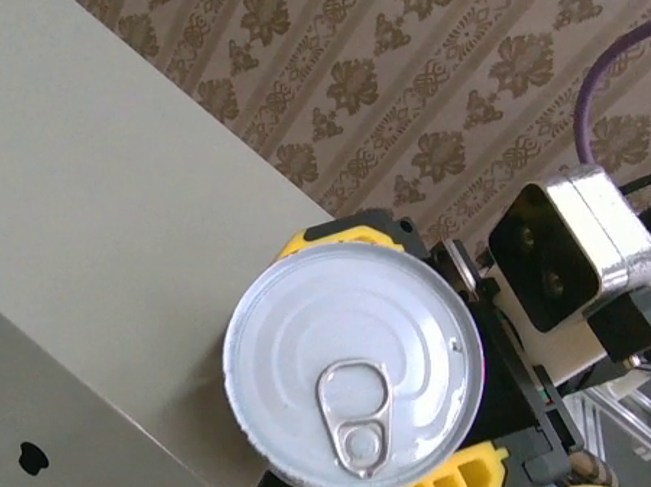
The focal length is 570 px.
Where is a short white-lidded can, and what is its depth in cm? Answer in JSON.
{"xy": [352, 353], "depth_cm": 15.6}
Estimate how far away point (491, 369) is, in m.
0.210
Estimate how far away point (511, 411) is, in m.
0.204
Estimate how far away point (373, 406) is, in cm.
15.3
